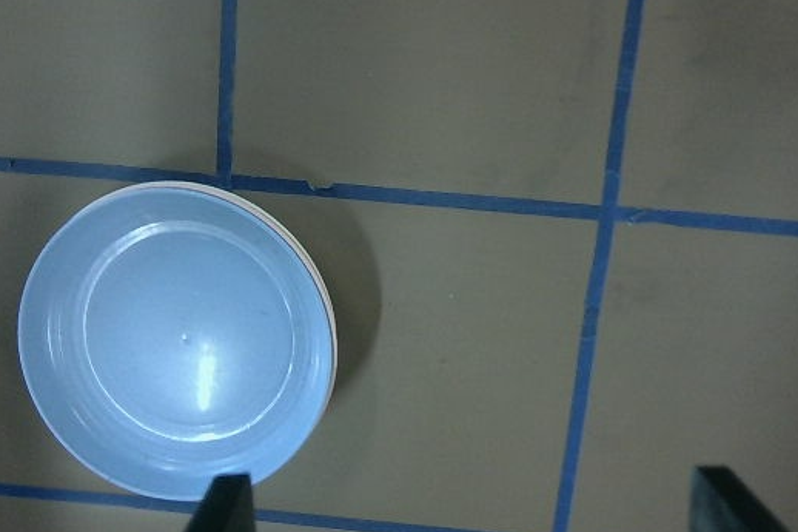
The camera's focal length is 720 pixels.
<question>How far must I push the gripper forward so the fingertips line up with the blue plate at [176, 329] (millimeters)? Number only.</question>
<answer>320</answer>
<question>what sideways move puts the gripper in line with the blue plate (millimeters)? Number only. Positive means left.</question>
<answer>174</answer>
